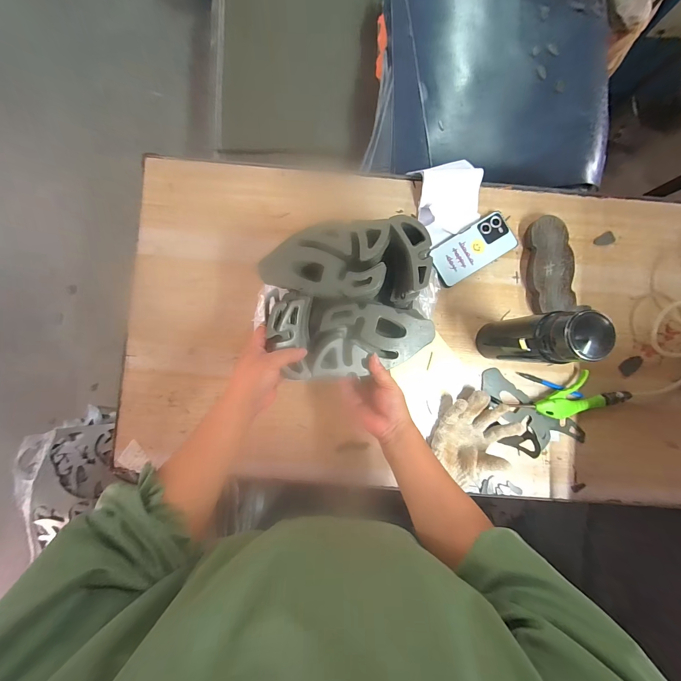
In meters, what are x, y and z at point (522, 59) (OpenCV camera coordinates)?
(0.522, -0.806, 0.844)

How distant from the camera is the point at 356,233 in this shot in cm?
43.0

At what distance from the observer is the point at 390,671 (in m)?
0.179

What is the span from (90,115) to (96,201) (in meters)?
0.399

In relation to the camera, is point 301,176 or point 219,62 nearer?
point 301,176

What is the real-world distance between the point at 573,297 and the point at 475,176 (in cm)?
29.9

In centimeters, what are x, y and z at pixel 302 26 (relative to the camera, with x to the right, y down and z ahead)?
(-13.0, -108.8, 102.3)

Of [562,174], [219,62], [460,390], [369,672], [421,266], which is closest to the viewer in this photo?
[369,672]

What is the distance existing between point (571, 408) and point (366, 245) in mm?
506

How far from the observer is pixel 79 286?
133.4 centimetres

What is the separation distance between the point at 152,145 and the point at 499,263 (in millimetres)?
1714

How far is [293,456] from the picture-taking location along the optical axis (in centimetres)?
60.1

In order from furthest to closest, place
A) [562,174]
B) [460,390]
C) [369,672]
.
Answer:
[562,174] > [460,390] > [369,672]

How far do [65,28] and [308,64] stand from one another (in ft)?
4.091

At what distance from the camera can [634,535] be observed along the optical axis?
32.27 inches

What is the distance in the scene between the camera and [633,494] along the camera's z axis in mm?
569

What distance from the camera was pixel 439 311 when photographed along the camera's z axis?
1.887 feet

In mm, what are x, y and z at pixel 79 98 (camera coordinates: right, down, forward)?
(-1268, -1174, 1432)

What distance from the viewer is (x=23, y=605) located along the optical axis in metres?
0.211

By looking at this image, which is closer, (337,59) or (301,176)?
(301,176)

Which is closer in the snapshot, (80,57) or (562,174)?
(562,174)

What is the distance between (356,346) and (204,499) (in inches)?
10.56

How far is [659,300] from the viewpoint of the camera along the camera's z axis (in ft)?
1.916
